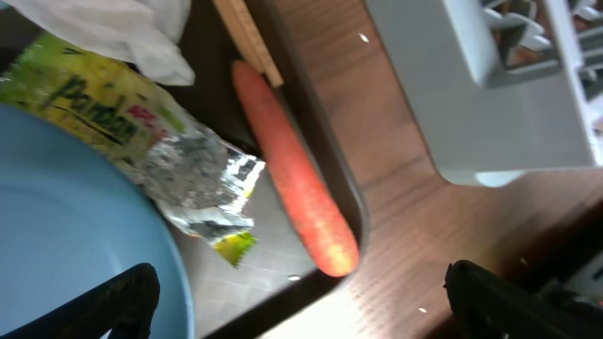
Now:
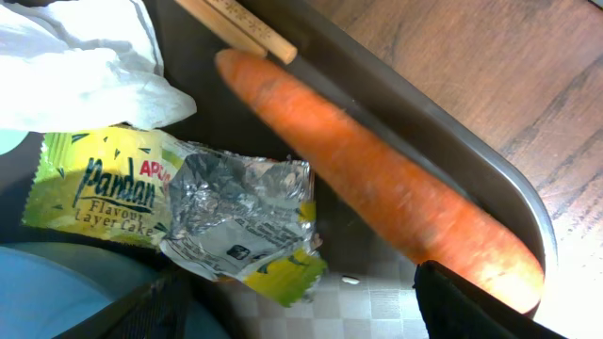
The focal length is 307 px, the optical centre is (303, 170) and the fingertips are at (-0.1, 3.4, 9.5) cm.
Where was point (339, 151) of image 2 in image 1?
[289, 159]
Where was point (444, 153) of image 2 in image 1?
[335, 180]
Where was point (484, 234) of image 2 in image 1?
[343, 228]
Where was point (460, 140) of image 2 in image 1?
[345, 176]
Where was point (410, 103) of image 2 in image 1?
[333, 146]
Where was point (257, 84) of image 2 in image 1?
[259, 98]
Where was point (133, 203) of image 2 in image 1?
[107, 131]
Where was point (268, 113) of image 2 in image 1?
[258, 119]
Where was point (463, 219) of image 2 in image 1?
[336, 218]
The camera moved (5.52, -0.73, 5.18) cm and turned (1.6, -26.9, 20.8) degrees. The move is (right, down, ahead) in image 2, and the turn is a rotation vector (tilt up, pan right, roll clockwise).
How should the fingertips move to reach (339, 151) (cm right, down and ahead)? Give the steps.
Same point in image 1: (289, 159)
Lens distortion: small
With the camera's turn undone = (289, 159) rotated by (-1.6, 26.9, -20.8) degrees = (436, 145)
Shift in x = 436 - 339 = 97 px
Pixels from centre = 436 - 303 = 133 px
Depth = (focal length * move right - pixels from centre * move ahead) / shift = (307 * 5.52 - 133 * 5.18) / 97 = (1694.64 - 688.94) / 97 = 1005.7 / 97 = 10.4 cm
Right of the camera = (x - centre x) * depth / focal length = (339 - 303) * 10.4 / 307 = 1.2 cm
Down from the camera = (y - centre y) * depth / focal length = (151 - 170) * 10.4 / 307 = -0.6 cm
From the fingertips = (right, down, depth) - fingertips = (1.2, -0.6, 10.4) - (-0.1, 3.4, 9.5) = (1.3, -4.0, 0.9) cm
Between the fingers? no
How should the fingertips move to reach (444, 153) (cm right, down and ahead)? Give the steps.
Same point in image 1: (335, 180)
Lens distortion: small
With the camera's turn undone = (335, 180) rotated by (-1.6, 26.9, -20.8) degrees = (501, 147)
Shift in x = 501 - 444 = 57 px
Pixels from centre = 501 - 303 = 198 px
Depth = (focal length * move right - pixels from centre * move ahead) / shift = (307 * 5.52 - 198 * 5.18) / 57 = (1694.64 - 1025.64) / 57 = 669 / 57 = 11.7 cm
Right of the camera = (x - centre x) * depth / focal length = (444 - 303) * 11.7 / 307 = 5.4 cm
Down from the camera = (y - centre y) * depth / focal length = (153 - 170) * 11.7 / 307 = -0.6 cm
From the fingertips = (right, down, depth) - fingertips = (5.4, -0.6, 11.7) - (-0.1, 3.4, 9.5) = (5.5, -4.0, 2.2) cm
Between the fingers? no
